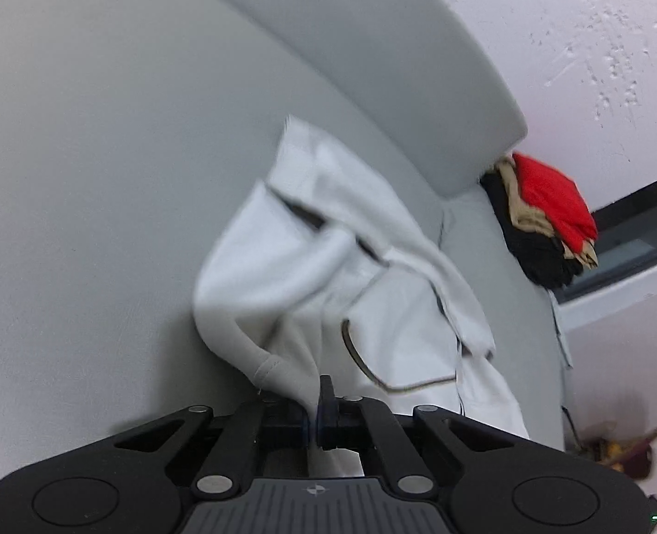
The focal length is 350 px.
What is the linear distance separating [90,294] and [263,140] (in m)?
0.220

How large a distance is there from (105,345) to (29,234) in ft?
0.226

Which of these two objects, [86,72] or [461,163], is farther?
[461,163]

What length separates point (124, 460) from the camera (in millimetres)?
56

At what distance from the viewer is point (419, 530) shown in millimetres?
43

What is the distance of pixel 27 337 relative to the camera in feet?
0.326

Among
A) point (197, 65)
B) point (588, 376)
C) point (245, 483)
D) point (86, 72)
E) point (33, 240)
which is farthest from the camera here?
point (588, 376)

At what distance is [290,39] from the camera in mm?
423

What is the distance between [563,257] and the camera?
52.6 cm

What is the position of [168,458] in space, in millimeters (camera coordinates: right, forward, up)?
(-35, 61, -41)

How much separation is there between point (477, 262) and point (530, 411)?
235 millimetres

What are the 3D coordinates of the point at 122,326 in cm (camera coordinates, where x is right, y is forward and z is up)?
(-9.4, 13.4, -2.5)

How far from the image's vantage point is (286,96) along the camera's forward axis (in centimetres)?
37.1

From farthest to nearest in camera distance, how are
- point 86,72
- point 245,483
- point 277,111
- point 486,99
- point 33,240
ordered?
point 486,99 > point 277,111 > point 86,72 > point 33,240 > point 245,483

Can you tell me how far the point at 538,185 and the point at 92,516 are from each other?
0.695 m

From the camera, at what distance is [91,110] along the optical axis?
0.571 ft

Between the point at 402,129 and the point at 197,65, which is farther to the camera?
the point at 402,129

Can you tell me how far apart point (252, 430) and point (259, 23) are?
52.4 cm

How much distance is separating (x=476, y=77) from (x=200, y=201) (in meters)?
0.511

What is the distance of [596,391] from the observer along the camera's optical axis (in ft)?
4.403

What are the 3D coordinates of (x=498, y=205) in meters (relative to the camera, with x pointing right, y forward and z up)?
(0.315, 0.575, 0.121)

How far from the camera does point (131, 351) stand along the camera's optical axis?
0.132 meters

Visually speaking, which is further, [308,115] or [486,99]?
[486,99]
